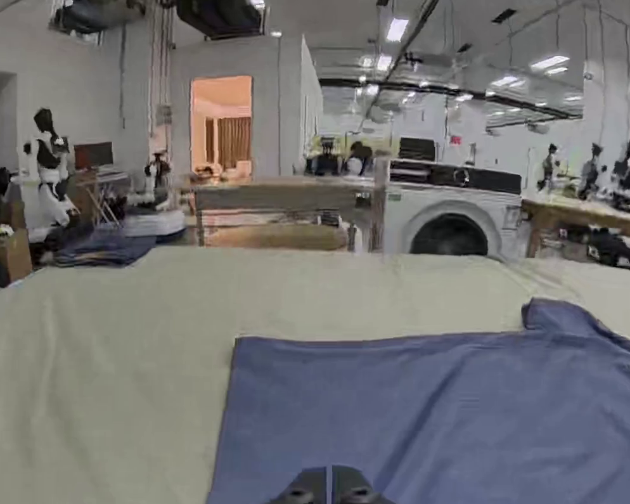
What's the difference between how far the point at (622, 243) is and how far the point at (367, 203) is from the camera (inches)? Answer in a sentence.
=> With the point at (367, 203) set to zero depth, the point at (622, 243) sits at 63.0 inches.
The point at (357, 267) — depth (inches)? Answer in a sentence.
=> The point at (357, 267) sits 35.0 inches from the camera.
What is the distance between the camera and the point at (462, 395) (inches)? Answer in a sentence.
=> The camera sees the point at (462, 395) at a depth of 14.8 inches.
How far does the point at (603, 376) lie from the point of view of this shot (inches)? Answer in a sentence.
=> The distance between the lens and the point at (603, 376) is 15.6 inches.
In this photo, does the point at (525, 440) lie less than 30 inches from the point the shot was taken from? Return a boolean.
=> True
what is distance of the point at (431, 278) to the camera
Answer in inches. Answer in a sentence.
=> In this image, the depth of the point at (431, 278) is roughly 31.9 inches.
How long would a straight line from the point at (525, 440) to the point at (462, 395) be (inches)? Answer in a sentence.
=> The real-world distance between the point at (525, 440) and the point at (462, 395) is approximately 3.8 inches.
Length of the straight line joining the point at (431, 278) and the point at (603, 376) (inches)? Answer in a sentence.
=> A string stretched from the point at (431, 278) to the point at (603, 376) would measure 17.9 inches.
